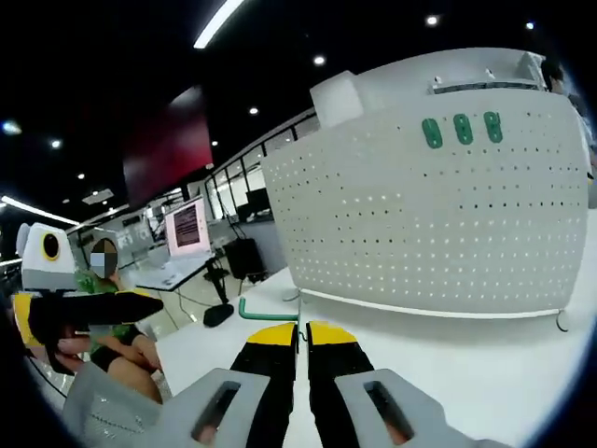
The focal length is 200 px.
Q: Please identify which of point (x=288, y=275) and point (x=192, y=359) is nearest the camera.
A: point (x=192, y=359)
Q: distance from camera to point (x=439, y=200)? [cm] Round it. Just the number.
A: 24
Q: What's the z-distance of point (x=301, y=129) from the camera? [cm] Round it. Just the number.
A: 368
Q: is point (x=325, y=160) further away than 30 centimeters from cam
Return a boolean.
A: True
